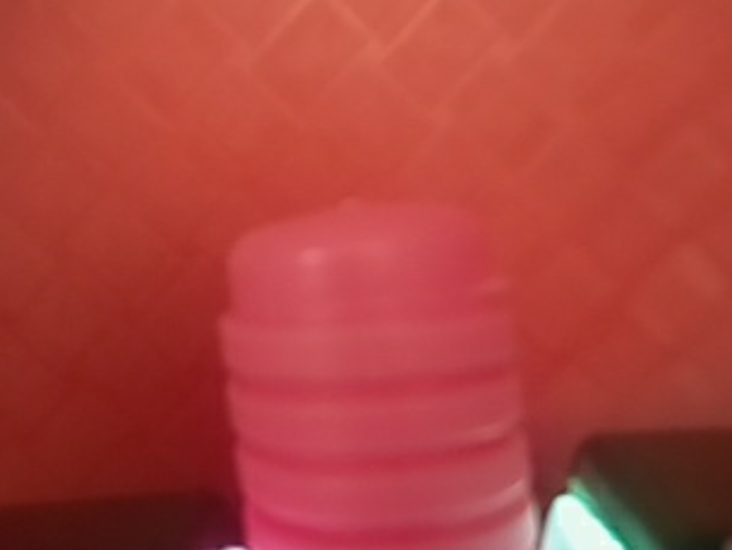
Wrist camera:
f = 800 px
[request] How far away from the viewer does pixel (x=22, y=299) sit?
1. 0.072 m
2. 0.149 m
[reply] 1
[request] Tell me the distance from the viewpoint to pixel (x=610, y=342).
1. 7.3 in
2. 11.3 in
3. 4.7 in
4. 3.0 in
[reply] 4
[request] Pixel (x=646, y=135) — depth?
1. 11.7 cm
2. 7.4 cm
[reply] 2
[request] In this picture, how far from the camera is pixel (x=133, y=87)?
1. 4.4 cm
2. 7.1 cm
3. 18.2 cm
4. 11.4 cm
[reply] 2
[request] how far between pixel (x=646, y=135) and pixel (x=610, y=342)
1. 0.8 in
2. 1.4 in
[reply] 1
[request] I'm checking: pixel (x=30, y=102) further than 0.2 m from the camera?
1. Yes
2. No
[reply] 2
